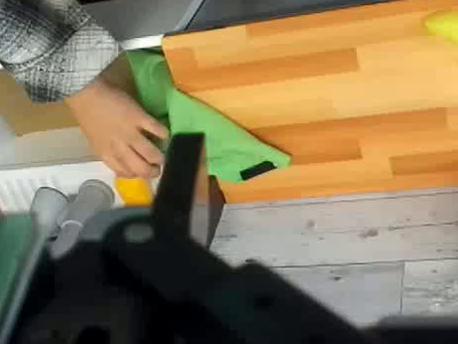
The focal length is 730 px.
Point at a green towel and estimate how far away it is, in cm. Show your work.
Position in the image: (242, 156)
Endpoints: (132, 71), (261, 173)
Span in pixels = sqrt((261 - 132)**2 + (173 - 71)**2) = 164 px
Real span ~ 19.8 cm
Distance = focal length * real span / span in pixels = 730 * 19.8 / 164 = 88.1 cm
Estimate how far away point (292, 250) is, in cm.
82.4
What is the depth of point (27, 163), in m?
1.029
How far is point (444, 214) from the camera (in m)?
0.813
